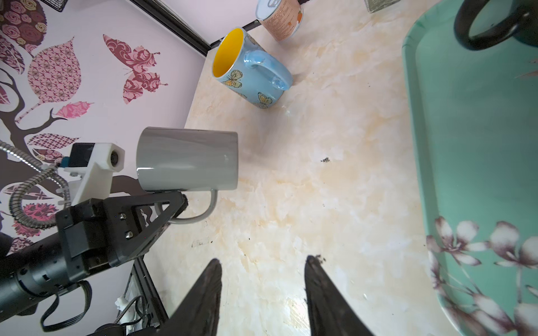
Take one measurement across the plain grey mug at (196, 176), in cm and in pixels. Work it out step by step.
Physical span ≈ 10.8 cm
Edge pixels: (137, 174), (238, 179)
Span in the image = √((238 - 137)² + (179 - 174)²) = 101 px
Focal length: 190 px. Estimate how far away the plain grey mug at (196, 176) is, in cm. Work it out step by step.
Depth = focal length · physical span / span in the image = 190 · 10.8 / 101 = 20.3 cm
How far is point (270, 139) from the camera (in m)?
0.356
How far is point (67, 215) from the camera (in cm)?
18.1
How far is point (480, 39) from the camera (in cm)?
16.4
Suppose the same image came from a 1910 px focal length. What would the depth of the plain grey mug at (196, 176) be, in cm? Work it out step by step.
Depth = focal length · physical span / span in the image = 1910 · 10.8 / 101 = 204.2 cm
